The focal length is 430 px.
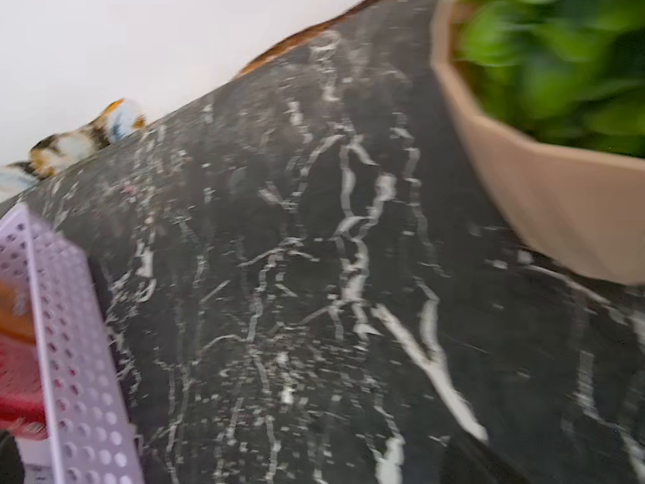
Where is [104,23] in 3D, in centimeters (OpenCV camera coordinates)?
(-22.5, -21.2, 39.2)

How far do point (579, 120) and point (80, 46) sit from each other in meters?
0.452

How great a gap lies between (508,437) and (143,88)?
454mm

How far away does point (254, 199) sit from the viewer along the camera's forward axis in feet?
1.175

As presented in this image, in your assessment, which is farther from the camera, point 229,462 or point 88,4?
point 88,4

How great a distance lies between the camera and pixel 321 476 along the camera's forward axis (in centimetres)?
25.4

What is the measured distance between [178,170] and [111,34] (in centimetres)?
15.7

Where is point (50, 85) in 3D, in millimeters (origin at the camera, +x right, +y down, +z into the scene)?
(-322, -173, 441)

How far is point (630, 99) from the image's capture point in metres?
0.152

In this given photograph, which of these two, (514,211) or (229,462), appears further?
(229,462)

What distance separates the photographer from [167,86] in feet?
1.532

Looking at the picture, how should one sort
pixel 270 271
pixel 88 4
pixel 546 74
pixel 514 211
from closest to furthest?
1. pixel 546 74
2. pixel 514 211
3. pixel 270 271
4. pixel 88 4

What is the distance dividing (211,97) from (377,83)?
0.186 metres

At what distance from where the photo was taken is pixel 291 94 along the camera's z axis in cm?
39.3

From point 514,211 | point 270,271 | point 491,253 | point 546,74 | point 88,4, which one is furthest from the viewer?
point 88,4

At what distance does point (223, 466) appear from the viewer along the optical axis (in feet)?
0.902

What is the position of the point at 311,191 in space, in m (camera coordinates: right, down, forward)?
(-0.012, -0.038, 0.338)

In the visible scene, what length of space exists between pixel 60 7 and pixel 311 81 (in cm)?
26.3

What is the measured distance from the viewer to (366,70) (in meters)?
0.369

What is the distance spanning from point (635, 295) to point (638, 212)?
94 millimetres

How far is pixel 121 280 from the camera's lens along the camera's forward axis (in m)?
0.380

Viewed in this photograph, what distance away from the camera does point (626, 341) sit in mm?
235
